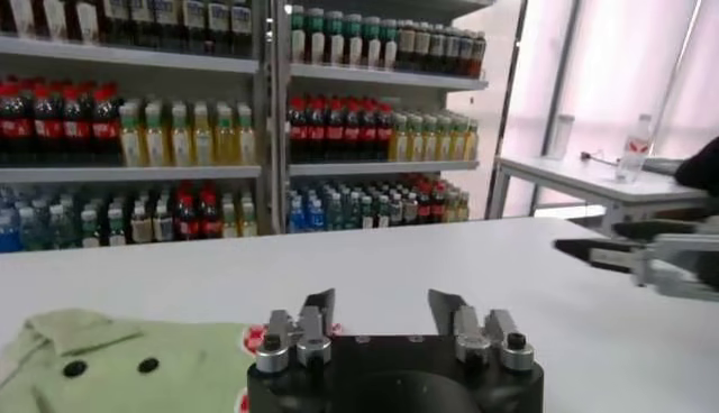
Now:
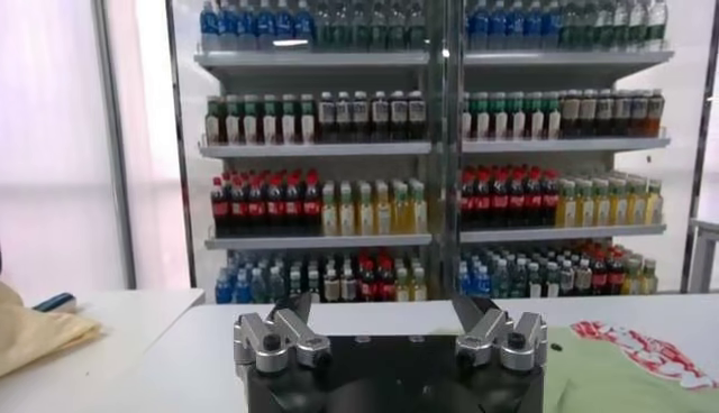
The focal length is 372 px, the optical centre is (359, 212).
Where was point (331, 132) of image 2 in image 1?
[125, 33]
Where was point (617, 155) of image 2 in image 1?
[446, 94]
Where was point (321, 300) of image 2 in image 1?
[128, 242]
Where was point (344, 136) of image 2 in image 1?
[143, 40]
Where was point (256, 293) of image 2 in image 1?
[31, 239]
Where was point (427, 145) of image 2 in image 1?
[254, 64]
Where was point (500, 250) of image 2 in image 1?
[336, 184]
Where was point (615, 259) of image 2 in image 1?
[437, 192]
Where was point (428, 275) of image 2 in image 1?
[256, 210]
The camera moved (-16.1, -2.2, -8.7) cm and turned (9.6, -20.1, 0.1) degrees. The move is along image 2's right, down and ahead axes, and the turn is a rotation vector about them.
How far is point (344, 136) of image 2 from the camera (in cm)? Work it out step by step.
In image 1: (143, 40)
Lens distortion: small
Without the rotation = (143, 40) rotated by (-9.6, 20.1, -0.1) degrees = (300, 127)
Shift in x = 300 − 344 = -44 px
Pixels from centre = 300 − 359 = -59 px
Depth = (focal length × move right − pixels from centre × move ahead) / shift = (372 × (-16.1) − (-59) × (-8.7)) / (-44) = (-5989.2 − 513.3) / (-44) = -6502.5 / (-44) = 147.8 cm
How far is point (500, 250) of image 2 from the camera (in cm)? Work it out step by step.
In image 1: (336, 184)
Lens distortion: small
Without the rotation = (336, 184) rotated by (-9.6, 20.1, -0.1) degrees = (470, 247)
Shift in x = 470 − 500 = -30 px
Pixels from centre = 470 − 359 = 111 px
Depth = (focal length × move right − pixels from centre × move ahead) / shift = (372 × (-16.1) − 111 × (-8.7)) / (-30) = (-5989.2 − (-965.7)) / (-30) = -5023.5 / (-30) = 167.4 cm
